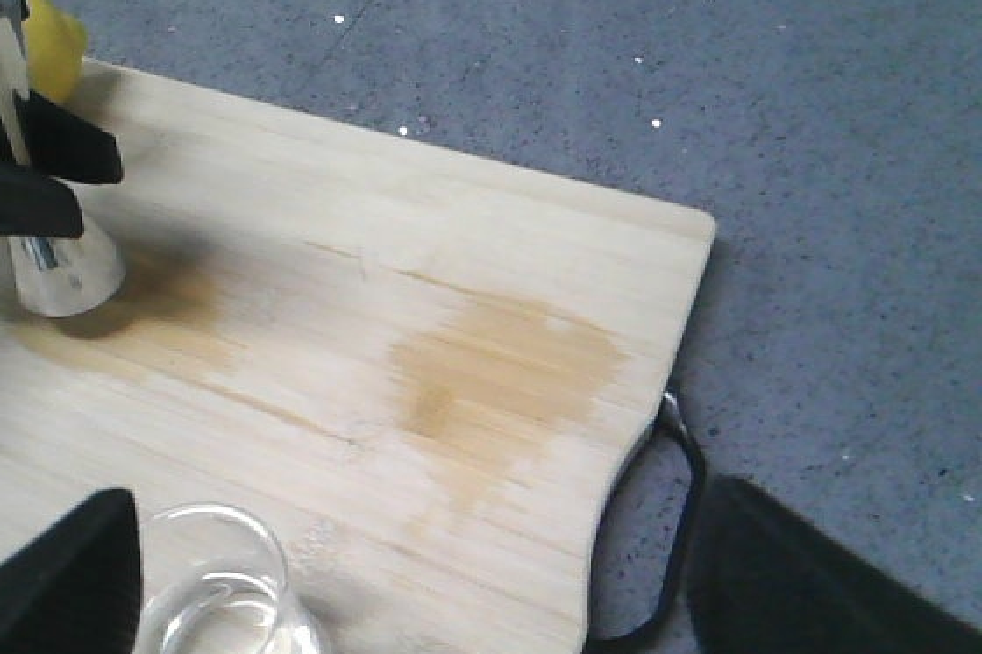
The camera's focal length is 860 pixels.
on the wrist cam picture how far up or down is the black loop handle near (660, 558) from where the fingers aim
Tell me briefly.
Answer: That's 4.0 inches down, gripper frame.
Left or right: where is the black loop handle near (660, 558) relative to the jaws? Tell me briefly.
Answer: I'm going with right.
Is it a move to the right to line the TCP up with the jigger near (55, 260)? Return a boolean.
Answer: false
